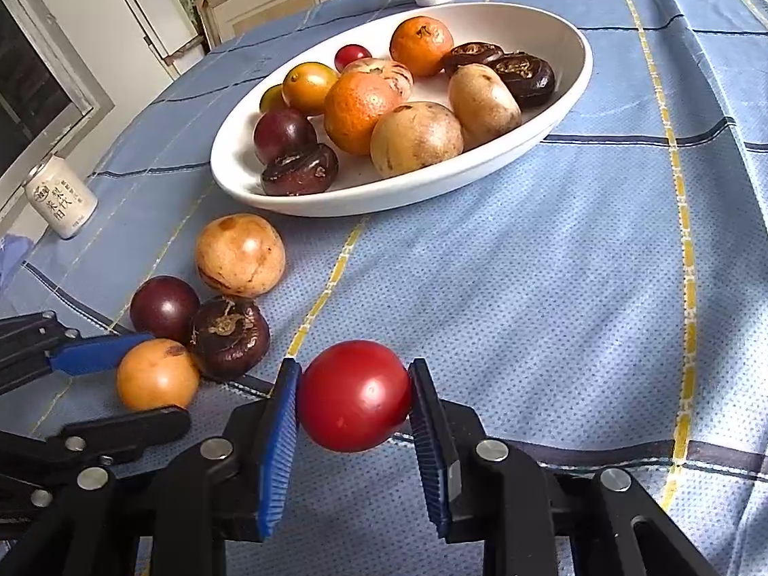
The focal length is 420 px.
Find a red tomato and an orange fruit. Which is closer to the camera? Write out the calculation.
Red tomato: pixel (355, 394), depth ≈ 10.3 cm
Orange fruit: pixel (159, 374), depth ≈ 16.4 cm
Depths: 10.3 < 16.4
Answer: red tomato
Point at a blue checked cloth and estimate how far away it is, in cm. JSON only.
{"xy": [694, 278], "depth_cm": 12.2}
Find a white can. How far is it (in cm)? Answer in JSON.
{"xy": [59, 207], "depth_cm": 37.6}
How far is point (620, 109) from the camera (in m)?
0.196
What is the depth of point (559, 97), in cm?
19.5
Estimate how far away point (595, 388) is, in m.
0.119
